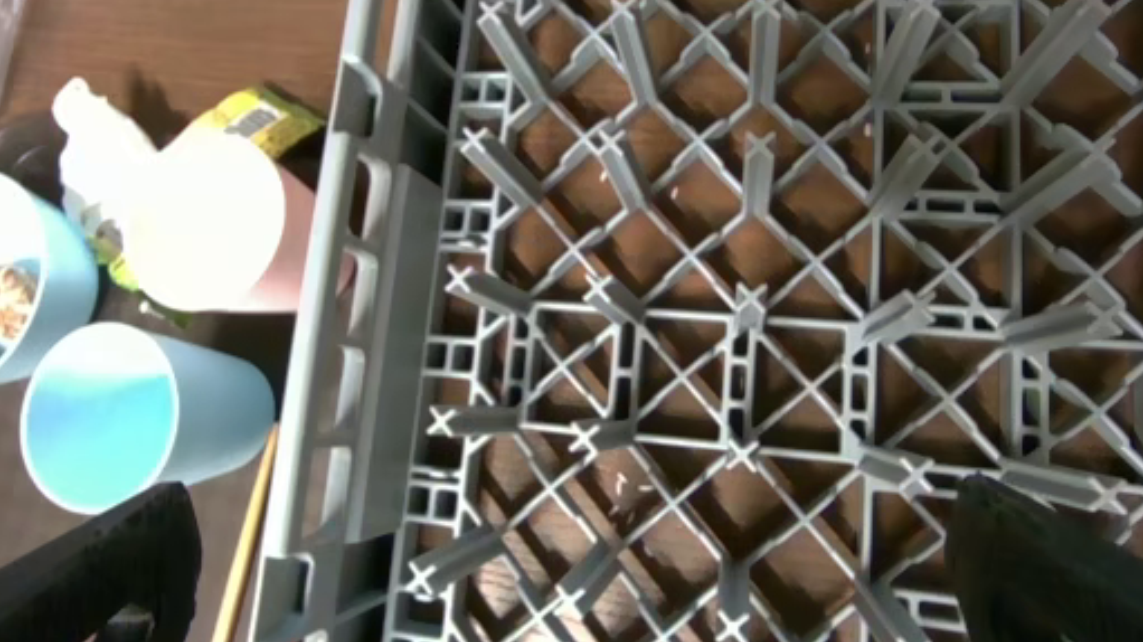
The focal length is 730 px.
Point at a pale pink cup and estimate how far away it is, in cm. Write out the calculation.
Location: (220, 220)
Edge pixels: (204, 309), (230, 136)
Size in pixels = √((230 - 204)² + (309 - 136)²) = 175 px
Real size ≈ 7.4 cm
Distance = focal length × real size / size in pixels = 730 × 7.4 / 175 = 30.9 cm
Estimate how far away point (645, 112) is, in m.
0.352
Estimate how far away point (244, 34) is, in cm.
42.5
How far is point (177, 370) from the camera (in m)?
0.300
